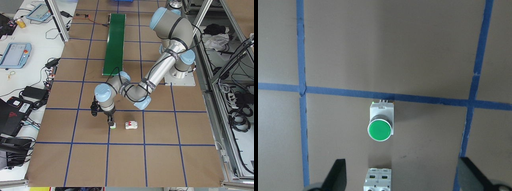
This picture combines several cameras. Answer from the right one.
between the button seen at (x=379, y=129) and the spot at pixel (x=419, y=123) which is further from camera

The spot at pixel (x=419, y=123).

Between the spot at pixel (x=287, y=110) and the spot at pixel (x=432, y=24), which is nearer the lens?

The spot at pixel (x=432, y=24).

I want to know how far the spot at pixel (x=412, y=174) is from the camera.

279 millimetres.

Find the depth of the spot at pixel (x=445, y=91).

248 millimetres.

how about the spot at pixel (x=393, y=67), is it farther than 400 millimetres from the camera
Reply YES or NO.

NO.

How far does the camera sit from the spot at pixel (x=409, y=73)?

246 millimetres.

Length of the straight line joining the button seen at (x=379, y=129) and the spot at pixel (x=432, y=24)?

145 millimetres.

